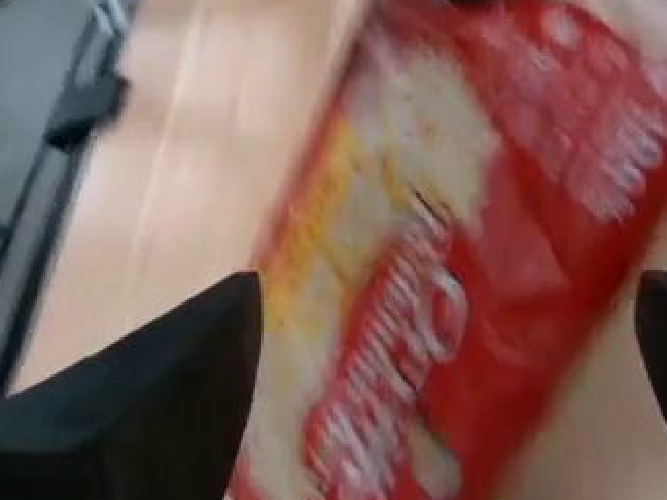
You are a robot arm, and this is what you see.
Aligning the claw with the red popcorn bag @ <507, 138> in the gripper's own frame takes 1 centimetre to the right and 2 centimetres up.
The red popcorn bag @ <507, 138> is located 3 centimetres from the end effector's fingertips.
